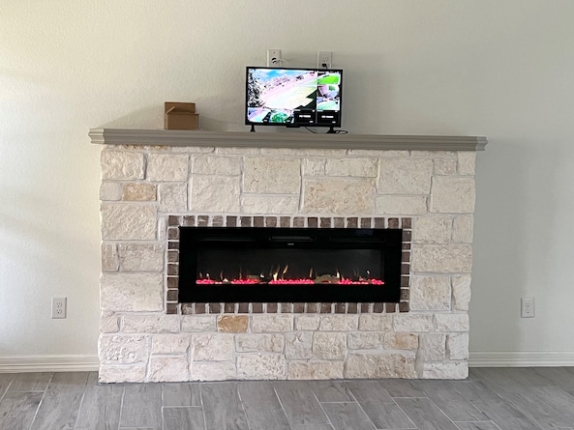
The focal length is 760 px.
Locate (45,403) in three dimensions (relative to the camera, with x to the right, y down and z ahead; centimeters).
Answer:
(-115, 90, 367)

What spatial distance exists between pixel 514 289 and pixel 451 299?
52 cm

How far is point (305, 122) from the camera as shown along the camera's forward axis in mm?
4095

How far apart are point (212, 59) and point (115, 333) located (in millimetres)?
1561

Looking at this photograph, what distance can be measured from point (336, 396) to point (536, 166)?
1801 millimetres

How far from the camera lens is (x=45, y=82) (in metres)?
4.10

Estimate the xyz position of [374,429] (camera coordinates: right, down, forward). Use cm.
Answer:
(38, 94, 336)

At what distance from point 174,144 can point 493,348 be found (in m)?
2.20

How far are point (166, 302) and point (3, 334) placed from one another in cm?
96

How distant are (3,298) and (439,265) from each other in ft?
7.82

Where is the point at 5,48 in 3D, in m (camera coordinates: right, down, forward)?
(-1.49, -0.88, 4.07)

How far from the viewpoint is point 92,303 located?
422cm

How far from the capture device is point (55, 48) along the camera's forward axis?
161 inches

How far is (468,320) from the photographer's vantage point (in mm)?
4310

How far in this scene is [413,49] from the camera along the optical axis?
429 centimetres

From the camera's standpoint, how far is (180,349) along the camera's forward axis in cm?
402

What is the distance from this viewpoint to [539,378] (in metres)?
4.26

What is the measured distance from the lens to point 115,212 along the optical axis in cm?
394
